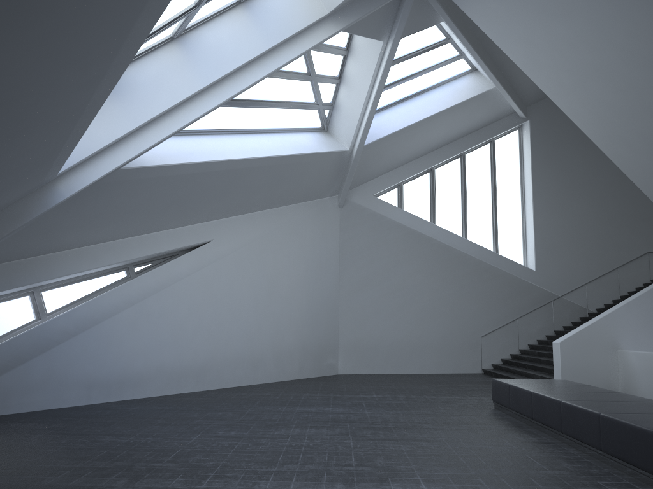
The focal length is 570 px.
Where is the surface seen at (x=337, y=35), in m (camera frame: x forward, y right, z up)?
(14.84, 0.28, 5.48)

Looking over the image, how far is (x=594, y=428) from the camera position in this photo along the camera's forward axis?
6.84 m

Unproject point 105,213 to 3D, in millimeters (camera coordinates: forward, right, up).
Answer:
(11191, -4373, 612)

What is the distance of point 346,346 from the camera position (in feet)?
61.4

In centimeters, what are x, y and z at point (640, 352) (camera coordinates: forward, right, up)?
(1287, 715, -246)

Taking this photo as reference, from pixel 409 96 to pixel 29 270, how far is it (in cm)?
1308

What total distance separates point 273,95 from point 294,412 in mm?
8204

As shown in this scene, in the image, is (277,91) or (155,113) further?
(277,91)

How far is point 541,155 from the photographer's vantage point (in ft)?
71.4

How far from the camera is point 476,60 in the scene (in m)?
17.1

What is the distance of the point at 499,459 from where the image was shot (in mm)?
6771

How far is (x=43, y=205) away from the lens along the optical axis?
31.0 feet

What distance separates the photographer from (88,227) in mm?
11110

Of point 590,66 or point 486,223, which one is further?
point 486,223

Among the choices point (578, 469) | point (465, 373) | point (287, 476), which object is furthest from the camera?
point (465, 373)

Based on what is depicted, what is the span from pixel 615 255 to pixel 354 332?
36.4 ft

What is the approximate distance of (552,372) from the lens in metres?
15.4

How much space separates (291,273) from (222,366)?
12.4 ft

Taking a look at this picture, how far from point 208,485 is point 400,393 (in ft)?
27.7

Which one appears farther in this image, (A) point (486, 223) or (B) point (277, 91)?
(A) point (486, 223)

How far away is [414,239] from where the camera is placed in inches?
783

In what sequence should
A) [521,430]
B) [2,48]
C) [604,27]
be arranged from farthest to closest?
[604,27], [521,430], [2,48]

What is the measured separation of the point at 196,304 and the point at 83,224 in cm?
344
